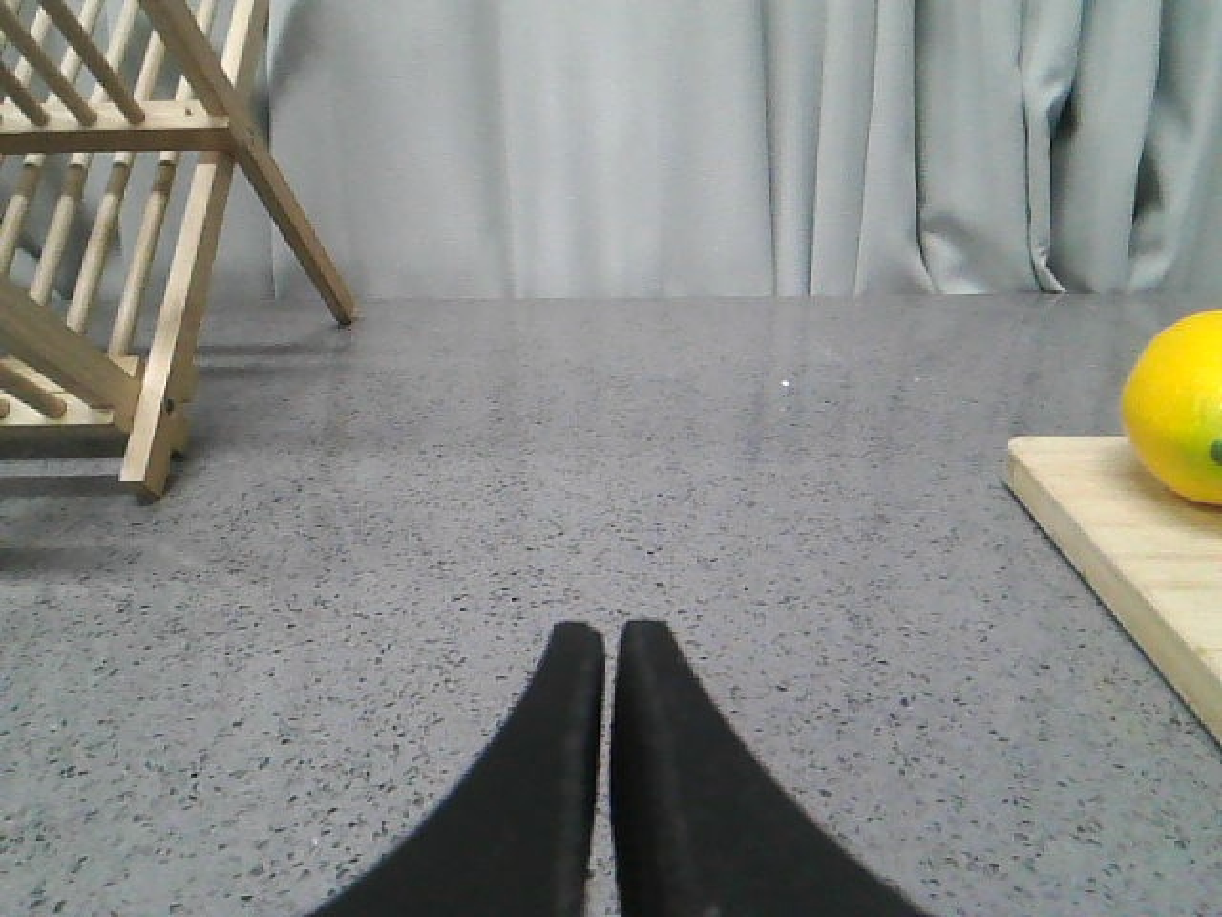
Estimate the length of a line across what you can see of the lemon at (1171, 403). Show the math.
Real span ≈ 5.5 cm
Endpoints: (1171, 325), (1171, 488)
Span in pixels = 488 − 325 = 163 px
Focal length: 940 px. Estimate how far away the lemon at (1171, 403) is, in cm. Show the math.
Distance from the camera = focal length × real span ÷ span in pixels = 940 × 5.5 ÷ 163 = 31.7 cm
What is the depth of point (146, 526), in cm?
37.0
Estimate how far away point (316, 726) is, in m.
0.256
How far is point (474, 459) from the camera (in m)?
0.423
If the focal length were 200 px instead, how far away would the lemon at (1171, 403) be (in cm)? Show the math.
Distance from the camera = focal length × real span ÷ span in pixels = 200 × 5.5 ÷ 163 = 6.7 cm
